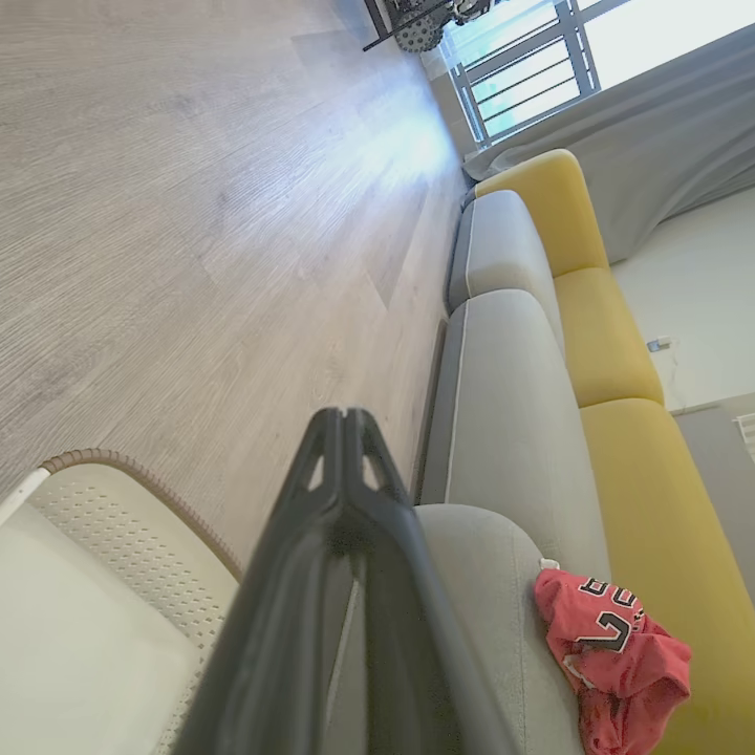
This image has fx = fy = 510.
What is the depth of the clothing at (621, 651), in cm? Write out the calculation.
True span ≈ 12.3 cm
Endpoints: (565, 671), (668, 635)
Span in pixels = √((668 − 565)² + (671 − 635)²) = 109 px
Distance = focal length × true span / span in pixels = 510 × 12.3 / 109 = 57.6 cm
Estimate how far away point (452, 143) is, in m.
3.46
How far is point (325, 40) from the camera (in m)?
1.69
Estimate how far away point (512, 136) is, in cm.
337.4
